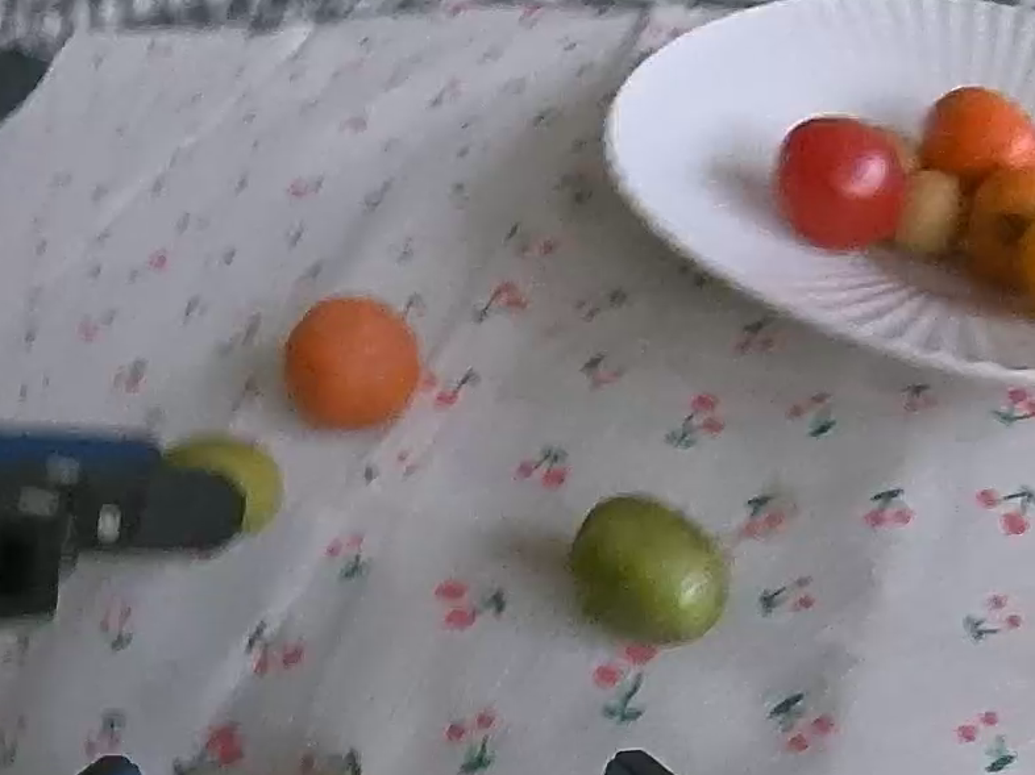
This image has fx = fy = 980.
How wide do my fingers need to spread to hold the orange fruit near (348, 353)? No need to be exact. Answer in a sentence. Side to side, the width of the orange fruit near (348, 353) is about 37 millimetres.
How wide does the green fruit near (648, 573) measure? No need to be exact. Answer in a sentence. The real-world width of the green fruit near (648, 573) is close to 34 millimetres.
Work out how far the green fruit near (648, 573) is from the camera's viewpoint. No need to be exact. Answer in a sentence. As far as I can tell, the green fruit near (648, 573) is 193 millimetres from the camera.
